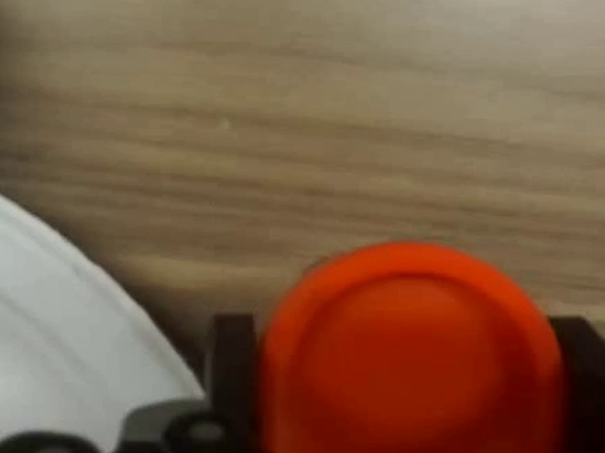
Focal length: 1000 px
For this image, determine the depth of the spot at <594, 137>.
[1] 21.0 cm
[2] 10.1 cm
1
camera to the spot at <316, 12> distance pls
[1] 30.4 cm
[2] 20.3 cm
2
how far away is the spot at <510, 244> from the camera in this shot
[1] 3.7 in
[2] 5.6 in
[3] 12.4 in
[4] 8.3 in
4
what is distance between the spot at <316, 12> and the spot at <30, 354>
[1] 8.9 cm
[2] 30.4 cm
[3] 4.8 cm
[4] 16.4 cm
1
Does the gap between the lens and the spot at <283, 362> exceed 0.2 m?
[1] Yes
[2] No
2
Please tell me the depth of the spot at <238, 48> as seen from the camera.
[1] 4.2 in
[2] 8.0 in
2
